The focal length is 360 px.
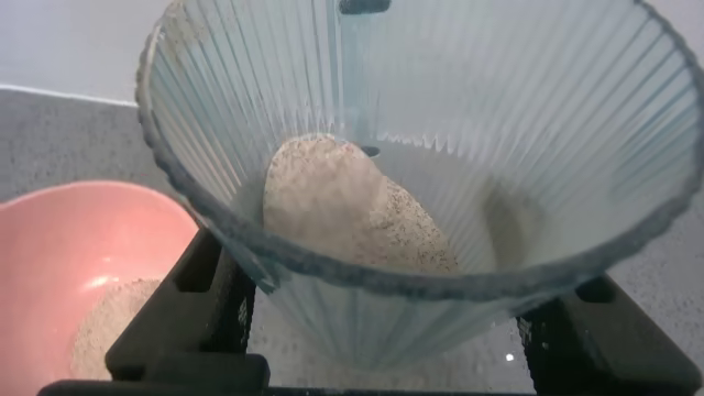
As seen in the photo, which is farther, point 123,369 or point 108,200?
point 108,200

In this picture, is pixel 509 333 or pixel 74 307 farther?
pixel 509 333

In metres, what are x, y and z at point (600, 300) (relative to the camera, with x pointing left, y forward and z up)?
(-0.054, 0.077, -0.021)

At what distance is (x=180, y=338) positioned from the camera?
66 mm

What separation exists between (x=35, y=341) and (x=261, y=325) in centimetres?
12.7

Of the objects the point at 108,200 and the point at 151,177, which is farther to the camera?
the point at 151,177

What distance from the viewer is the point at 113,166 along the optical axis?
30.9cm

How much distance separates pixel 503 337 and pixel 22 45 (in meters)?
0.471

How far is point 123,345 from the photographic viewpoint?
6.4 cm

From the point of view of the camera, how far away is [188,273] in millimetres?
81

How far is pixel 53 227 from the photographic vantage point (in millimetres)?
202

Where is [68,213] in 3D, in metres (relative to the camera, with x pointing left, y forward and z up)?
(0.161, 0.202, -0.007)

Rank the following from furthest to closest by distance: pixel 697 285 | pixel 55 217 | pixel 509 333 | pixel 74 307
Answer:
pixel 697 285 > pixel 509 333 > pixel 74 307 > pixel 55 217

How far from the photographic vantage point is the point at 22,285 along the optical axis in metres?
0.204

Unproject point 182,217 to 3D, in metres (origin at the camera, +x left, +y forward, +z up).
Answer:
(0.094, 0.200, -0.009)

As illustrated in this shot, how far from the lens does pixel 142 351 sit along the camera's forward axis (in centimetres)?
6.3

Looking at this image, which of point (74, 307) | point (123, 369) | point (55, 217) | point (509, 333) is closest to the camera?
point (123, 369)

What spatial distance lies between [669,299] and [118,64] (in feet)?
1.672

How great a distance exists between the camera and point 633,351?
0.066 metres

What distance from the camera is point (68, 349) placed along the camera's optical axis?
8.31 inches

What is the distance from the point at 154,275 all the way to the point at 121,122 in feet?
0.619

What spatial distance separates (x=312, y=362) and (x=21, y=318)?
6.71 inches

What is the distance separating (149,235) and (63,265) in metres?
0.054
